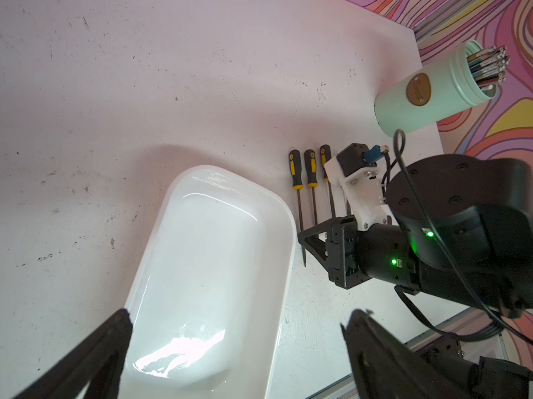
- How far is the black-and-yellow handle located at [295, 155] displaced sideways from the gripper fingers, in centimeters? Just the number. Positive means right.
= 9.6
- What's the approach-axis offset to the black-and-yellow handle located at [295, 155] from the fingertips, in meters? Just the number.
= 0.297
